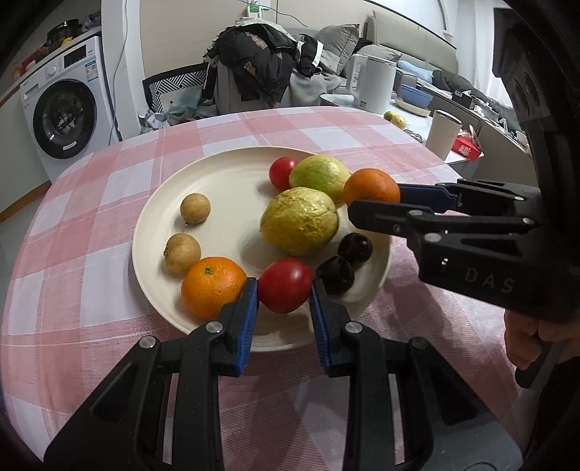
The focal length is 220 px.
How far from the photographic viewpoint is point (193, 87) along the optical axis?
1570 mm

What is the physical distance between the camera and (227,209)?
0.746 ft

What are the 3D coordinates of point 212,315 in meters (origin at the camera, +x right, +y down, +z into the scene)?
(-0.044, 0.054, 0.126)

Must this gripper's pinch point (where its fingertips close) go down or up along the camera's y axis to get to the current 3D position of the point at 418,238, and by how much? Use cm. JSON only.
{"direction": "up", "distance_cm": 2.9}

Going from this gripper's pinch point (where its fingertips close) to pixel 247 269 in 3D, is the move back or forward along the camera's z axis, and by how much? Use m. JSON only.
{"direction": "forward", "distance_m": 0.052}

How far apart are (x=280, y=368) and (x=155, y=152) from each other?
371 millimetres

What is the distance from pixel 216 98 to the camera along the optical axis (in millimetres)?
1339

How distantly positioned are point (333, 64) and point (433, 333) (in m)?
1.736

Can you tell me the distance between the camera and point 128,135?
1234mm

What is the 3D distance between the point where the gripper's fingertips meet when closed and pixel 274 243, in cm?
4.8

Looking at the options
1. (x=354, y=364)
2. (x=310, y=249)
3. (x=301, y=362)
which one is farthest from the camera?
(x=310, y=249)

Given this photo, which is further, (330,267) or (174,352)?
(330,267)

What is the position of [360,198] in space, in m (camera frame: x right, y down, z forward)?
(0.052, -0.020, 0.144)

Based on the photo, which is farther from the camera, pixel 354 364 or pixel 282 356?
pixel 282 356

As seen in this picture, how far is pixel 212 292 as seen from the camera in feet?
0.412

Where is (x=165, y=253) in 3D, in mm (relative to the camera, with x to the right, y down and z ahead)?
(-95, 21, 161)

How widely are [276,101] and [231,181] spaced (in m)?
1.120

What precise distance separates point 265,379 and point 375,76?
1027 millimetres

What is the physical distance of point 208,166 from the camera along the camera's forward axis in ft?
0.820

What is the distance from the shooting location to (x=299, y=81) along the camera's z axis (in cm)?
114.4

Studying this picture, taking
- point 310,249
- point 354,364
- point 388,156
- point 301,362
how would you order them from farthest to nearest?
point 388,156
point 310,249
point 301,362
point 354,364

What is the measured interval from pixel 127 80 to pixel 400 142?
1613 millimetres

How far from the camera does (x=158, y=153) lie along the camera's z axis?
323 millimetres

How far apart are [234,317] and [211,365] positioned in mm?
27

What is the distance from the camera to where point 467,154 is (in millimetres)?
650

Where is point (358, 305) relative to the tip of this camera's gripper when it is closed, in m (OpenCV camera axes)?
(0.051, 0.019, 0.009)

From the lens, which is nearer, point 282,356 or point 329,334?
point 329,334
